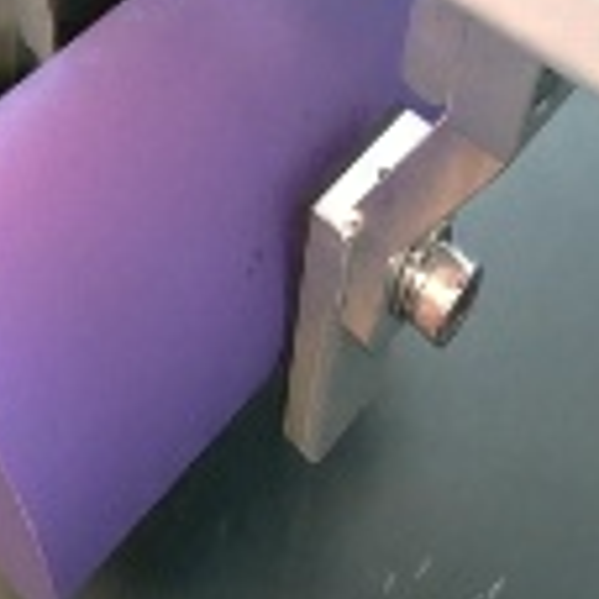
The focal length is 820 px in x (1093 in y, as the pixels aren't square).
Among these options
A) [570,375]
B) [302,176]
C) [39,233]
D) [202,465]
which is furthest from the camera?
[570,375]

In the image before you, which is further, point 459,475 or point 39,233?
point 459,475

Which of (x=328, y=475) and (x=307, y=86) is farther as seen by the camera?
(x=328, y=475)

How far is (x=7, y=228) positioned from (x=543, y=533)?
111 mm

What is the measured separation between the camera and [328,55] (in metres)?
0.138

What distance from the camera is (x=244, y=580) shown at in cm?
15.1

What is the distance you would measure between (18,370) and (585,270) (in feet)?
0.457

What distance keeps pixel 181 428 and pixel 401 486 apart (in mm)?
58

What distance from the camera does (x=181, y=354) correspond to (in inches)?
4.74

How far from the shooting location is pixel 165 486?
129 millimetres

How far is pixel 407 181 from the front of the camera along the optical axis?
11.8 centimetres

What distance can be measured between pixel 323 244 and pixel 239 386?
26mm

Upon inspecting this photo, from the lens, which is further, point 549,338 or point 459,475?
point 549,338

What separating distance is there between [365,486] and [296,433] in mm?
30

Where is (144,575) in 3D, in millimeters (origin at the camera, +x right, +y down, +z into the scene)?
(-29, 39, 148)

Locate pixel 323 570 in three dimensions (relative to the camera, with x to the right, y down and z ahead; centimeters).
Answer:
(0.4, 3.8, 15.4)

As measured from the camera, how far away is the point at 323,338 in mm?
124

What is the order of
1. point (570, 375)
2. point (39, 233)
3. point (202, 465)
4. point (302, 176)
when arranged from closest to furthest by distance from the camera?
point (39, 233) → point (302, 176) → point (202, 465) → point (570, 375)

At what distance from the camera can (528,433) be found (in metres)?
0.176

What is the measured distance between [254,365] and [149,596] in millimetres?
40

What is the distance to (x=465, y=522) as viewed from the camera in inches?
6.45

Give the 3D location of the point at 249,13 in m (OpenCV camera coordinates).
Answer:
(-0.008, -0.034, 0.135)

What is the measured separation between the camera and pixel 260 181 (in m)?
0.128
